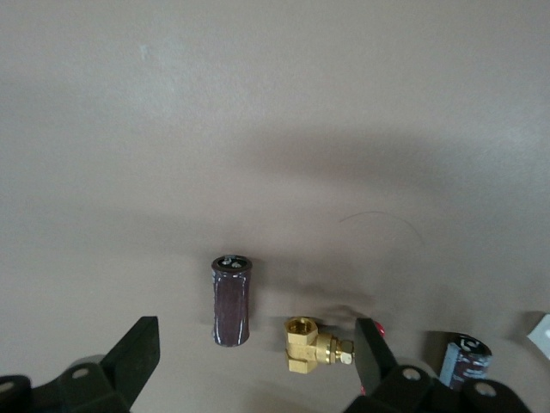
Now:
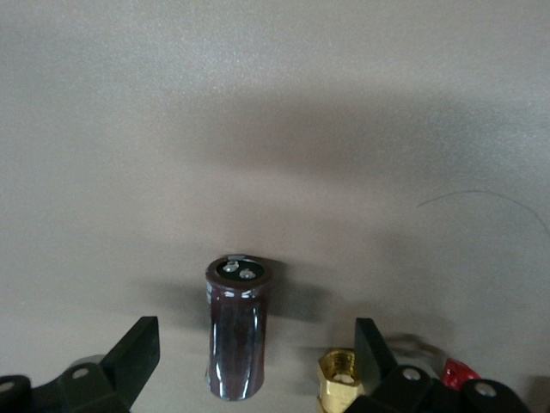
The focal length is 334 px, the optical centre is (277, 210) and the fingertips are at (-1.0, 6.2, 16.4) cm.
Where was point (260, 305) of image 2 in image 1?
[245, 283]
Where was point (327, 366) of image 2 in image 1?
[290, 326]
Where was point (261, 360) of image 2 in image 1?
[247, 320]
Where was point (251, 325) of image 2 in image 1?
[239, 295]
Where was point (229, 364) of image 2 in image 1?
[226, 322]
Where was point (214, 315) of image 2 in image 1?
[216, 290]
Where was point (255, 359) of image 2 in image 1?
[243, 319]
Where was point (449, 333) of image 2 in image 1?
[368, 304]
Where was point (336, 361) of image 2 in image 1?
[296, 323]
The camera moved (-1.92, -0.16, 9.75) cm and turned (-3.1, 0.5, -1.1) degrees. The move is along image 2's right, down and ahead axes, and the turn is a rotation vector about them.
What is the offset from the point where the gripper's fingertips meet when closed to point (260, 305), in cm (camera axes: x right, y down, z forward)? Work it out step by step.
In image 1: (245, 283)
Lens distortion: small
With the camera's turn undone = (245, 283) rotated by (3.1, -0.5, 1.1) degrees = (241, 264)
Parallax in y = 264 − 305 = -41 px
Pixels from centre = 264 − 210 = 54 px
Depth = (focal length × move down − pixels from centre × move ahead) / parallax = (334 × (-0.16) − 54 × 9.75) / (-41) = (-53.44 − 526.5) / (-41) = -579.94 / (-41) = 14.1 cm
Right of the camera = (x − centre x) × depth / focal length = (260 − 277) × 14.1 / 334 = -0.7 cm
Down from the camera = (y − centre y) × depth / focal length = (305 − 210) × 14.1 / 334 = 4.0 cm
From the fingertips = (right, down, depth) − fingertips = (-0.7, 4.0, 14.1) − (-1.0, 6.2, 16.4) = (0.3, -2.2, -2.3) cm
If I closed now, would that point be between the fingertips? no
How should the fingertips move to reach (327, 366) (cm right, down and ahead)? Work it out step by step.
In image 1: (290, 326)
Lens distortion: small
With the camera's turn undone = (290, 326) rotated by (3.1, -0.5, 1.1) degrees = (285, 306)
Parallax in y = 306 − 366 = -60 px
Pixels from centre = 306 − 210 = 96 px
Depth = (focal length × move down − pixels from centre × move ahead) / parallax = (334 × (-0.16) − 96 × 9.75) / (-60) = (-53.44 − 936) / (-60) = -989.44 / (-60) = 16.5 cm
Right of the camera = (x − centre x) × depth / focal length = (327 − 277) × 16.5 / 334 = 2.5 cm
Down from the camera = (y − centre y) × depth / focal length = (366 − 210) × 16.5 / 334 = 7.7 cm
From the fingertips = (right, down, depth) − fingertips = (2.5, 7.7, 16.5) − (-1.0, 6.2, 16.4) = (3.5, 1.5, 0.1) cm
If I closed now, would that point be between the fingertips? maybe
